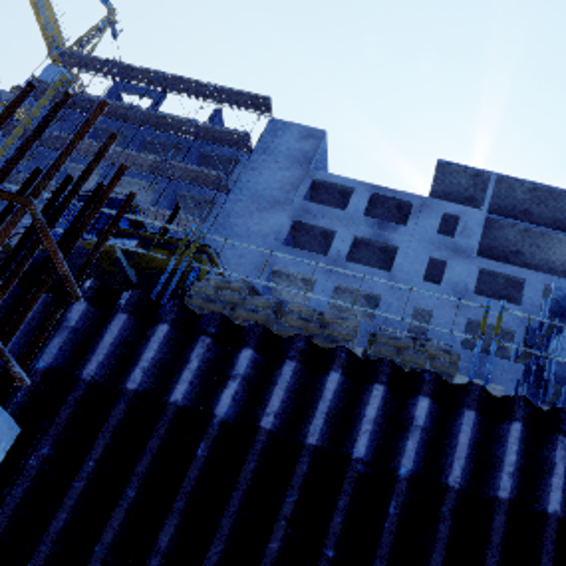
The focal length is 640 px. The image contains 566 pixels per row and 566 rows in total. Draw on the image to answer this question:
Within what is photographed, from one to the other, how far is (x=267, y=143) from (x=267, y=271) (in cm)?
1120

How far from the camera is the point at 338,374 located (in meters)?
6.81

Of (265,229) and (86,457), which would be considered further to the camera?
(265,229)

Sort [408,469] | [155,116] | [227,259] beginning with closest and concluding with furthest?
[408,469], [227,259], [155,116]

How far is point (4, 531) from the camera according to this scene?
5883mm

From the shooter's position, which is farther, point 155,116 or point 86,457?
point 155,116

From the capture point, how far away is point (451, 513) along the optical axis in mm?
5753

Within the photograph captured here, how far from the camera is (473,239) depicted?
132 ft

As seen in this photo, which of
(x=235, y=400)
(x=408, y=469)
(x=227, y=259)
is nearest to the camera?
(x=408, y=469)

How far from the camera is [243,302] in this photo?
891cm

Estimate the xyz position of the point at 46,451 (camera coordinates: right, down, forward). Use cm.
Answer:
(-232, 171, 636)

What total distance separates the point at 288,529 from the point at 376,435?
4.39 feet

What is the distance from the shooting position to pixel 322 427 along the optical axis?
6.42 metres

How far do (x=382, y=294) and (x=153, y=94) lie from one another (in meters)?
23.4

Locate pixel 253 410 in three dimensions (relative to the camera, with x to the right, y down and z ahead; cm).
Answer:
(-30, 139, 673)

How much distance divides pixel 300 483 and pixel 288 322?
2831mm

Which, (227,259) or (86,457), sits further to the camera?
(227,259)

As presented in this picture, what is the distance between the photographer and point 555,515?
5.69 m

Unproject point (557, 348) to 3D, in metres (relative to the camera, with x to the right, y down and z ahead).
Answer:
(3.73, 0.90, 8.28)

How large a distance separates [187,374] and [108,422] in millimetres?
944

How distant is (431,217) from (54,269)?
40572 mm

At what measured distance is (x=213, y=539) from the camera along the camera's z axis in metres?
5.72

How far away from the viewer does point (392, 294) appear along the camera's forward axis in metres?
37.6
